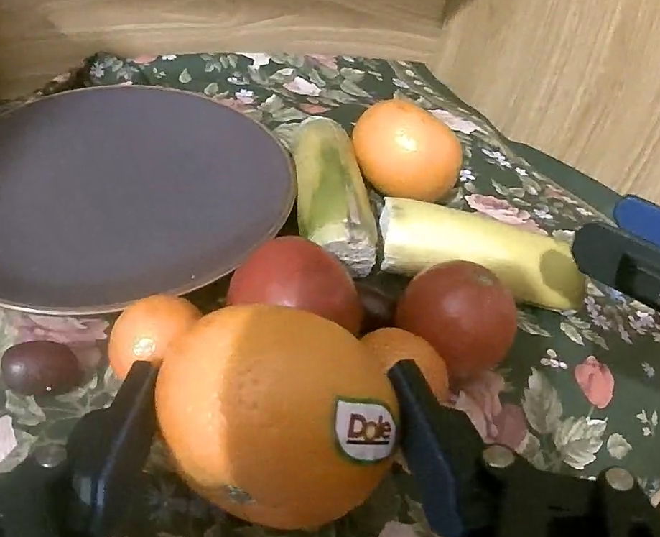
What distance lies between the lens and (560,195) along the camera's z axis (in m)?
0.354

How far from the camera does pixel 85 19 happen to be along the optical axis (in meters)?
0.308

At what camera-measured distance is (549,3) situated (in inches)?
13.21

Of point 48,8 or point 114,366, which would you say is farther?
point 48,8

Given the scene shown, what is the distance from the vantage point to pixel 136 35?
0.343 metres

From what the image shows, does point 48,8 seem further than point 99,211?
Yes

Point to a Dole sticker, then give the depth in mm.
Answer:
(365, 431), 90 mm

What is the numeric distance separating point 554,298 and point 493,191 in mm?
134

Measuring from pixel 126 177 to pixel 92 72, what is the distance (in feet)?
0.592

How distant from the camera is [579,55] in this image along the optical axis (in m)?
0.328

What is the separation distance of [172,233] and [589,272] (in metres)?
0.173

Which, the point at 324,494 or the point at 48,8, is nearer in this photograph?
the point at 324,494

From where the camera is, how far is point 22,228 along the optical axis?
0.170 metres

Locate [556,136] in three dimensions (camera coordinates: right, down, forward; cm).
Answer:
(22.5, -12.5, 37.7)

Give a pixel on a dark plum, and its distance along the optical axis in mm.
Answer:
[39,367], 117 mm

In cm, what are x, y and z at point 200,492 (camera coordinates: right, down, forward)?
(-2.9, 5.3, 9.1)

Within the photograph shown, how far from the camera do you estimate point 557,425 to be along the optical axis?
157 millimetres

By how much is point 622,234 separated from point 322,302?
103mm

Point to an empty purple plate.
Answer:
(107, 195)

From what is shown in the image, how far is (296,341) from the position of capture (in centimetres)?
9.4
